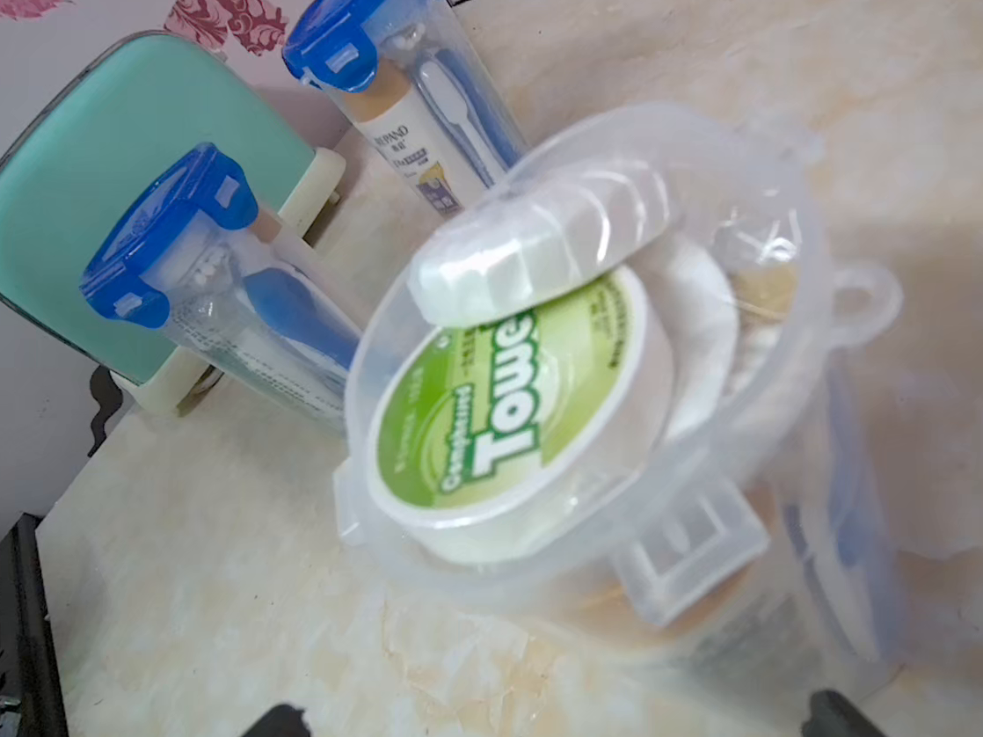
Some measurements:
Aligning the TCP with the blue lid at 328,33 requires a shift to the left.
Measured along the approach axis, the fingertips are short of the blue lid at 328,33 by 10 in.
